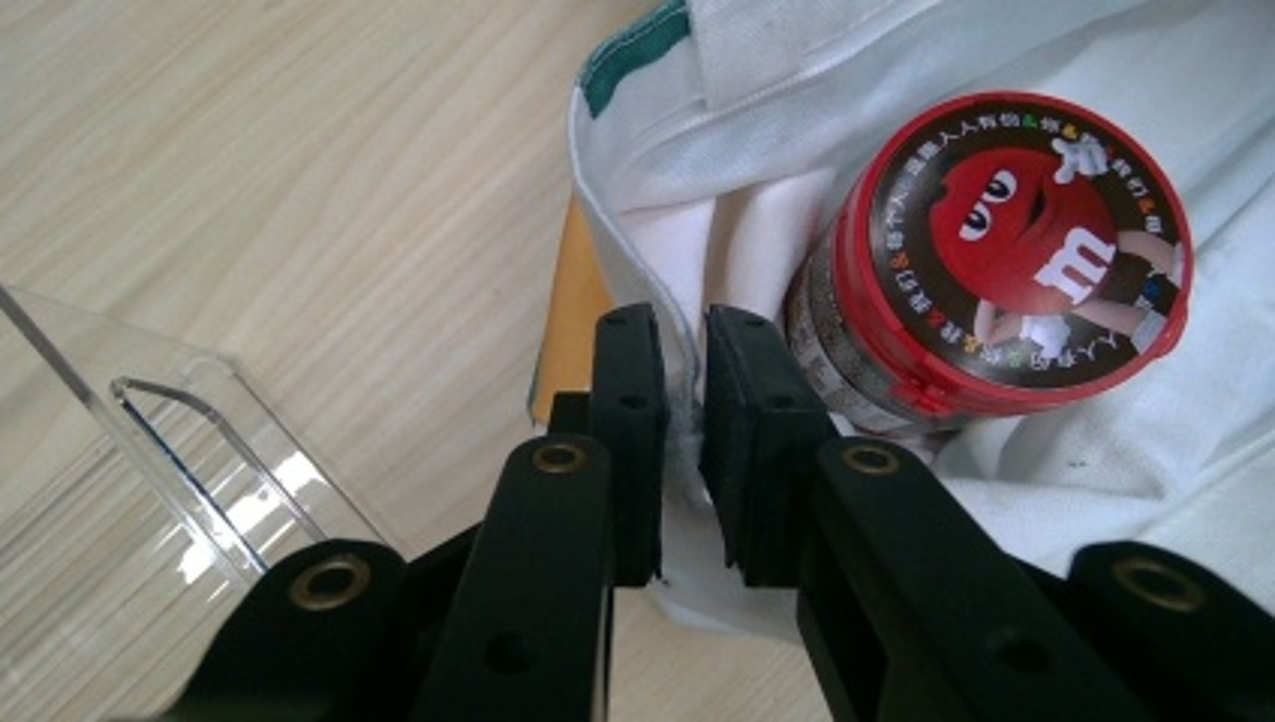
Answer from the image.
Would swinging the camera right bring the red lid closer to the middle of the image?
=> Yes.
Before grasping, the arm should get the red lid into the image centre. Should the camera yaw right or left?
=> Right.
